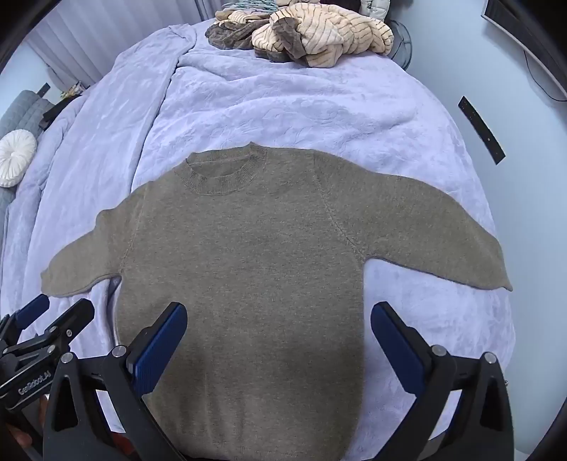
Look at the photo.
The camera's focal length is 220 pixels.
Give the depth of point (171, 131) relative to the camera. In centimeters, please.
about 41.4 centimeters
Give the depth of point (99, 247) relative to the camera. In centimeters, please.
about 35.0 centimeters
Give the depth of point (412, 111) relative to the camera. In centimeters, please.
about 33.2 centimeters
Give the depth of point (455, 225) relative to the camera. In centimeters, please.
about 26.2 centimeters
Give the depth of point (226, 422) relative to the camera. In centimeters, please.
about 23.3 centimeters
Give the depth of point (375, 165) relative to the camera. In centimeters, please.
about 32.3 centimeters
